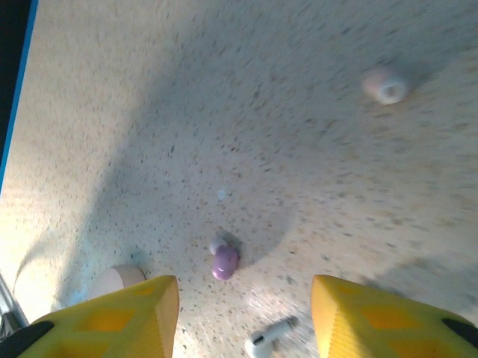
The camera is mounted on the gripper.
> Pick right or left: where is the white earbud located at 270,338 relative to the gripper jaws in the photo?
(a) left
(b) right
b
> Pick left or right: where is the purple earbud located at 224,262 relative to the gripper in the picture?
(a) left
(b) right
a
> Pick down or up: on screen, which way is the purple earbud located at 224,262 from the white earbud located at 270,338?
(a) up
(b) down
a
> Is the gripper's fingertip position past the purple earbud located at 224,262 after moving 200 millimeters forward?
(a) No
(b) Yes
b
